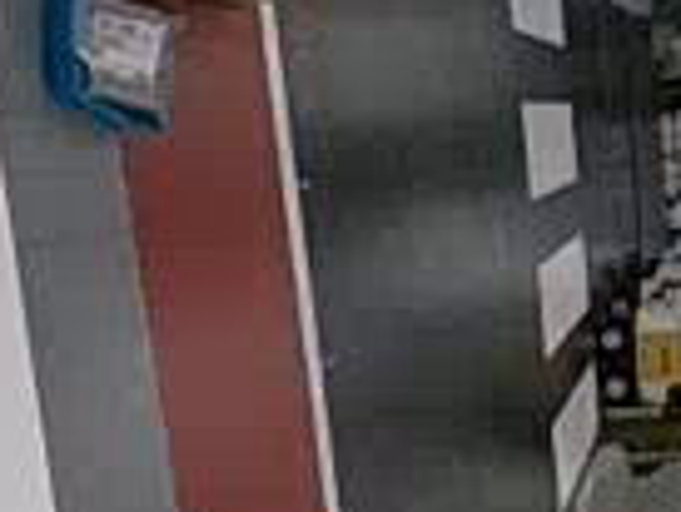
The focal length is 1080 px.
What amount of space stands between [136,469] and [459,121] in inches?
132.19

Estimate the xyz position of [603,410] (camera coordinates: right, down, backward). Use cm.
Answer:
(198.6, 121.6, -881.7)

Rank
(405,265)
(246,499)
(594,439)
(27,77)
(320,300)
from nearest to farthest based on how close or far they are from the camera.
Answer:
(27,77) → (246,499) → (320,300) → (405,265) → (594,439)

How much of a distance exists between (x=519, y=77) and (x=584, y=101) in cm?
270.0

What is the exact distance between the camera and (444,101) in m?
4.915

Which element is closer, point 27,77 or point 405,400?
point 27,77

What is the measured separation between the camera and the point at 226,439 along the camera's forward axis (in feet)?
8.240

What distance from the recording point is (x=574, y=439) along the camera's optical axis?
24.722 feet

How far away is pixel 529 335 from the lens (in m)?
6.298

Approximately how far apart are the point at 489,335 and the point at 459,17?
1.479m

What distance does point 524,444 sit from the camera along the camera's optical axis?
19.542ft

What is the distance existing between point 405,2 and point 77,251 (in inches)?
106.55

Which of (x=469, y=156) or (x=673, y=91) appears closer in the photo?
(x=469, y=156)

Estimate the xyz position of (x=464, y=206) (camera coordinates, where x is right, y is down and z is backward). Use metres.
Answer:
(0.527, -0.209, -5.090)

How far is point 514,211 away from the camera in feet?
20.229

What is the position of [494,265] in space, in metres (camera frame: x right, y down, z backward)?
(0.728, 0.064, -5.605)

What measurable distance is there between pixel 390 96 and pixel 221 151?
1.556 m

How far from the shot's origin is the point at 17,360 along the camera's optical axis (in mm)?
445

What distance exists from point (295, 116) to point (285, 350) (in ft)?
2.253

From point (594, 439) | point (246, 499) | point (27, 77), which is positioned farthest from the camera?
point (594, 439)

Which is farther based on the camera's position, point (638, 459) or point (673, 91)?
point (673, 91)

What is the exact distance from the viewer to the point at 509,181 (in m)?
6.131

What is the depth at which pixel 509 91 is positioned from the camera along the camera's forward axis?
20.761ft
